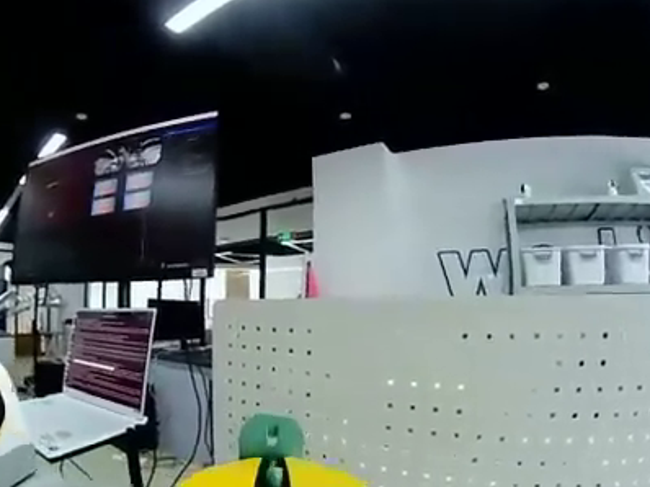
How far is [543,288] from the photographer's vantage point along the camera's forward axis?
1825 millimetres

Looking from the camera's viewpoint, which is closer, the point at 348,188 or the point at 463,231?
the point at 463,231

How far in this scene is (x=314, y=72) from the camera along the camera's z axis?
239.6 centimetres

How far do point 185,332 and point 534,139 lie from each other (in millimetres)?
3451

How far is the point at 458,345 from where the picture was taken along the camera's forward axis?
0.32 metres

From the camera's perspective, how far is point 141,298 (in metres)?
4.65

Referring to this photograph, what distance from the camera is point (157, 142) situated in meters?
0.66

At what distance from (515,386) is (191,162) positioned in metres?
0.65

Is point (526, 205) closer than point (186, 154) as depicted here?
No

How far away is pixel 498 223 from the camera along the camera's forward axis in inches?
100.94

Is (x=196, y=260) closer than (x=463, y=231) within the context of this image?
Yes

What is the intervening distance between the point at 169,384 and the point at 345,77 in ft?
8.79

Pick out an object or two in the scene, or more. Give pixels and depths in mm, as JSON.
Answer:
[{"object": "large dark monitor", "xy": [116, 198], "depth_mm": 638}, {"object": "laptop", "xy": [103, 370], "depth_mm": 641}, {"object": "green hook assembly", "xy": [270, 443], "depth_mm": 114}]

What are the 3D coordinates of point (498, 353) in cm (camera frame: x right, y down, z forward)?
(17.5, 9.9, 29.7)

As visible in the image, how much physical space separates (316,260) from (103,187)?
246.6cm

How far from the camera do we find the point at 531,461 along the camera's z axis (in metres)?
0.25

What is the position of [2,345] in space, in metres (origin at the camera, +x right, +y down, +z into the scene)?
(-3.825, 1.075, 2.651)

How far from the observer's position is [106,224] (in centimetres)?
63.0
